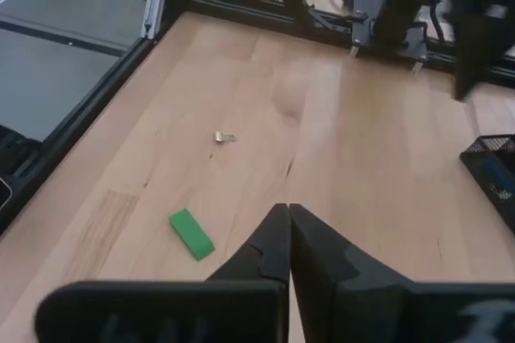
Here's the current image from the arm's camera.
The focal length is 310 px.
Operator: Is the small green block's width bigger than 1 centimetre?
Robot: Yep
